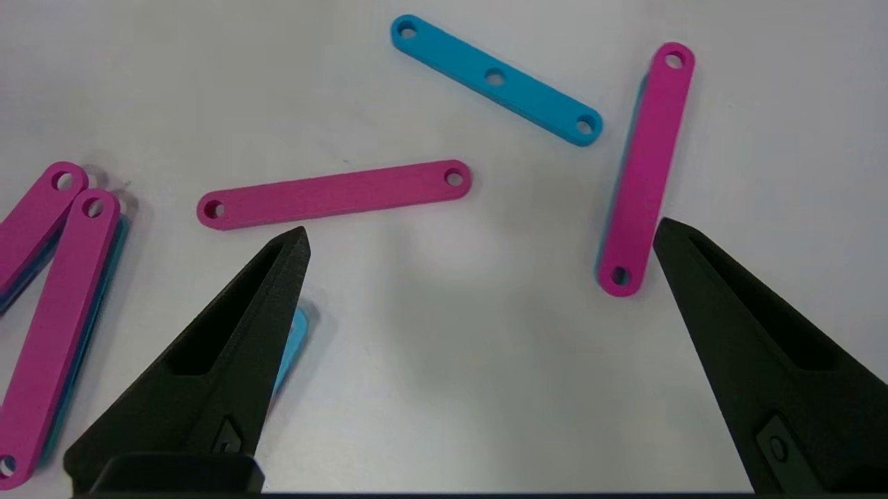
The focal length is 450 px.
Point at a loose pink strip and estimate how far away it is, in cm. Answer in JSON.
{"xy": [334, 194], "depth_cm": 21.0}
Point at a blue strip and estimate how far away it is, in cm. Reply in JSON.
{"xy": [497, 77], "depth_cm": 22.6}
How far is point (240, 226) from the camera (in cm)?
20.8
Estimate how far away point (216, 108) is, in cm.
22.3
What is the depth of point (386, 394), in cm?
20.2
